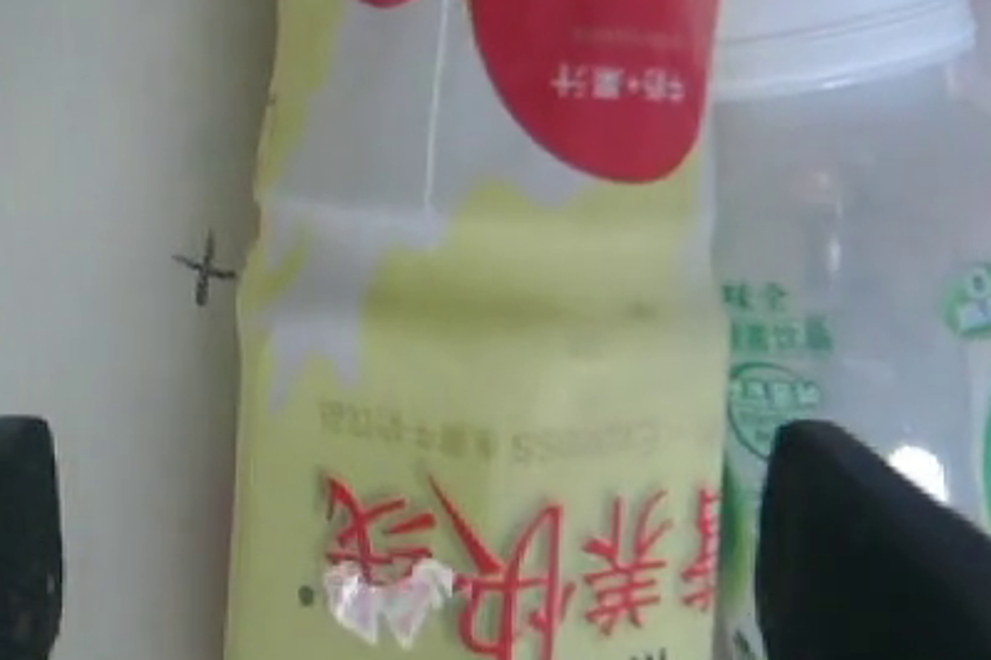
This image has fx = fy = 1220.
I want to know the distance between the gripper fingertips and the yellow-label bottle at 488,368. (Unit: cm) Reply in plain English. Right now, the yellow-label bottle at 488,368 is 1.5 centimetres from the gripper tips.
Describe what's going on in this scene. Two dark gripper fingers show at the lower left and lower right edges of a close-up view. In the middle is a yellow-labelled drink package, upside down, with a clear, white-topped container to its right. The pale surface on the left is mostly bare apart from a small dark mark.
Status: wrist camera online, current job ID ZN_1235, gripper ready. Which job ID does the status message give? The job ID given is ZN_1235.
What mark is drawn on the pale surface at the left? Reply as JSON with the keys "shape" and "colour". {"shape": "cross", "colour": "black"}
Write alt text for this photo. A close-up from a gripper camera shows an upside-down yellow drink label with red Chinese writing beside a clear container with green print.
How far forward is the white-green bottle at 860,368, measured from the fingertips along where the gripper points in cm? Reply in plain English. Counting only the direction the gripper points, the white-green bottle at 860,368 is ahead of the jaw tips by 3.1 centimetres.
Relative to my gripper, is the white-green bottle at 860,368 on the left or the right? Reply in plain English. To reach the white-green bottle at 860,368, the hand has to go right.
